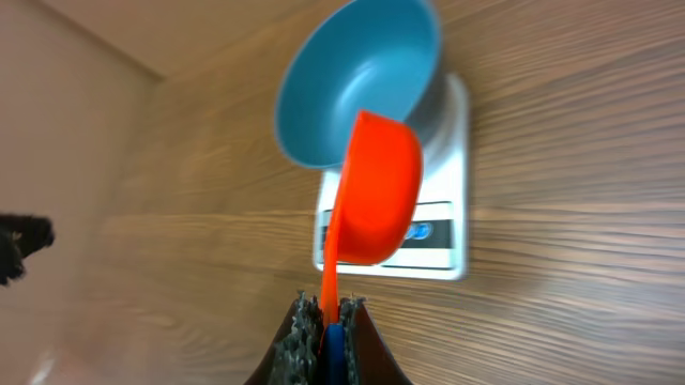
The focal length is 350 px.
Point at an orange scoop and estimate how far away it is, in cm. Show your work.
Position in the image: (379, 186)
Edges: (332, 216), (405, 233)
Size in the image = sqrt((405 - 332)^2 + (233 - 216)^2) = 75 px
Real size ≈ 2.7 cm
Distance = focal length * real size / size in the image = 350 * 2.7 / 75 = 12.6 cm
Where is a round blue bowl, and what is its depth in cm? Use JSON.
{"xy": [365, 64], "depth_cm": 36.0}
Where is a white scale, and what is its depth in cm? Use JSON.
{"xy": [429, 258], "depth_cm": 28.4}
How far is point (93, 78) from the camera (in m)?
0.837
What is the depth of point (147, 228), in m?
0.660
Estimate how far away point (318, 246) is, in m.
0.361
